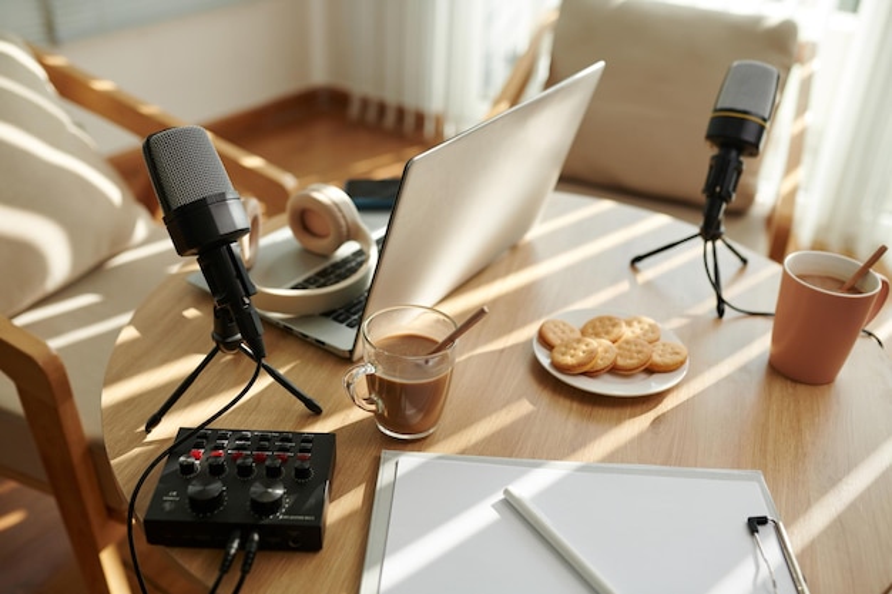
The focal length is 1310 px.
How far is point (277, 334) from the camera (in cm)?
122.9
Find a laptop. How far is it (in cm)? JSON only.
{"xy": [442, 212], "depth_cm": 114.1}
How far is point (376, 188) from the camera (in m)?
1.485
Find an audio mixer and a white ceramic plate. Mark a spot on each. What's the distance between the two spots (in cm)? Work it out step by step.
Audio mixer: at (244, 489), depth: about 100.4 cm
White ceramic plate: at (612, 379), depth: about 117.3 cm
Difference across the image: about 31.2 cm
Depth difference = 117.3 - 100.4 = 16.9 cm
Total distance = sqrt(difference across the image^2 + depth difference^2) = sqrt(31.2^2 + 16.9^2) = 35.5 cm
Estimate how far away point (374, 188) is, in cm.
148.6
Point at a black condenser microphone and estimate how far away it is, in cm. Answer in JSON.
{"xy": [205, 220], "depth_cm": 102.1}
